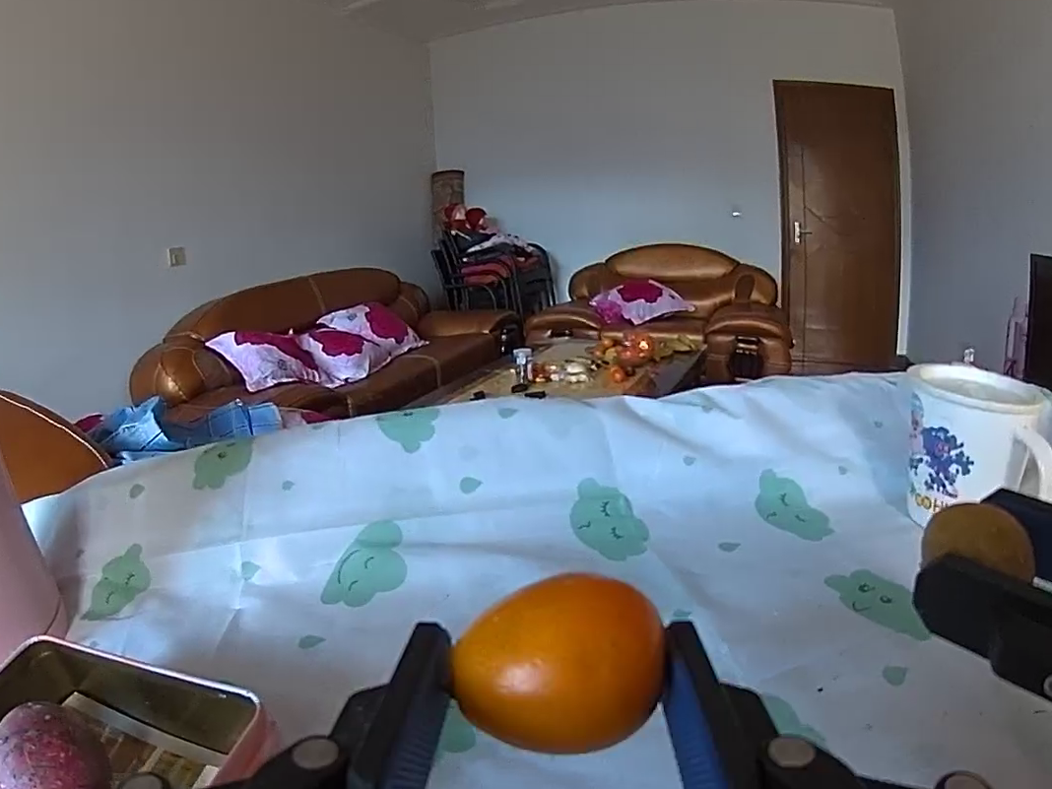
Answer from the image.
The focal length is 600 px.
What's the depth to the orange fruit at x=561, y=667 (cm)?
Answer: 9.6
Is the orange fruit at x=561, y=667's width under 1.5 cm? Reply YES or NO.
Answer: NO
